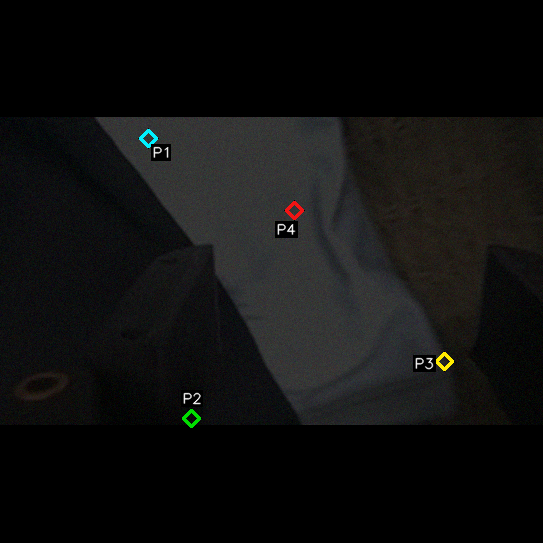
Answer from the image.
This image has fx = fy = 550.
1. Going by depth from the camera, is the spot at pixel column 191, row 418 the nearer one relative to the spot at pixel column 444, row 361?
Yes
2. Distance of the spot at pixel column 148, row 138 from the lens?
0.203 metres
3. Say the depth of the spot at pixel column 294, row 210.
0.201 metres
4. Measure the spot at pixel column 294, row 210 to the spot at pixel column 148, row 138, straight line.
0.057 metres
